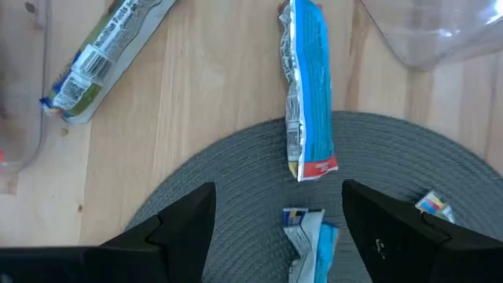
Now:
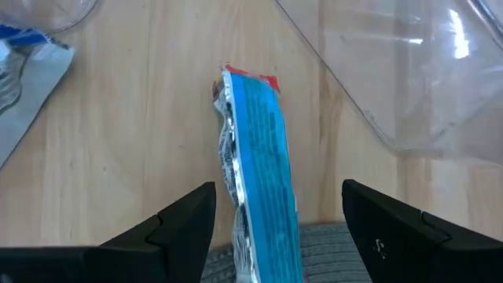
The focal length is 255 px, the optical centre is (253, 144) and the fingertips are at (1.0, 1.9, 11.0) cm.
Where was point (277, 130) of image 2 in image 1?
[321, 34]
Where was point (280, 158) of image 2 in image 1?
[323, 51]
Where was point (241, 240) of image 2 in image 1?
[293, 100]
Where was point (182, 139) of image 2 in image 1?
[254, 42]
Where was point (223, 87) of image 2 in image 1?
[287, 4]
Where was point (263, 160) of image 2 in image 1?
[311, 51]
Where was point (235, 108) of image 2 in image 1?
[295, 15]
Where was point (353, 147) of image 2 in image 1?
[374, 60]
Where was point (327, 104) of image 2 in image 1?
[357, 30]
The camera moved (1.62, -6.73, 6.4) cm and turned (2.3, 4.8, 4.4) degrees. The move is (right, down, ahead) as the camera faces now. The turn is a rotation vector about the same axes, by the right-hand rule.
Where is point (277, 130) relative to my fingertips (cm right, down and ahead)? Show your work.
Same point in image 1: (321, 34)
Lens distortion: small
With the camera's turn undone = (321, 34) rotated by (-2.3, -4.8, -4.4) degrees = (290, 44)
Parallax in y = 44 − 130 = -86 px
Pixels from centre = 44 − 144 = -100 px
Depth = (focal length × move down − pixels from centre × move ahead) / parallax = (255 × (-6.73) − (-100) × 6.4) / (-86) = (-1716.15 − (-640)) / (-86) = -1076.15 / (-86) = 12.5 cm
Right of the camera = (x − centre x) × depth / focal length = (277 − 253) × 12.5 / 255 = 1.2 cm
Down from the camera = (y − centre y) × depth / focal length = (130 − 144) × 12.5 / 255 = -0.7 cm
From the fingertips = (right, down, depth) − fingertips = (1.2, -0.7, 12.5) − (1.0, 1.9, 11.0) = (0.2, -2.6, 1.5) cm
Would the fingertips close on that exact spot? no
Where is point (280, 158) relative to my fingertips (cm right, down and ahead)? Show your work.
Same point in image 1: (323, 51)
Lens distortion: small
With the camera's turn undone = (323, 51) rotated by (-2.3, -4.8, -4.4) degrees = (293, 60)
Parallax in y = 60 − 158 = -98 px
Pixels from centre = 60 − 144 = -84 px
Depth = (focal length × move down − pixels from centre × move ahead) / parallax = (255 × (-6.73) − (-84) × 6.4) / (-98) = (-1716.15 − (-537.6)) / (-98) = -1178.55 / (-98) = 12.0 cm
Right of the camera = (x − centre x) × depth / focal length = (280 − 253) × 12.0 / 255 = 1.3 cm
Down from the camera = (y − centre y) × depth / focal length = (158 − 144) × 12.0 / 255 = 0.7 cm
From the fingertips = (right, down, depth) − fingertips = (1.3, 0.7, 12.0) − (1.0, 1.9, 11.0) = (0.3, -1.2, 1.0) cm
Would the fingertips close on that exact spot? maybe
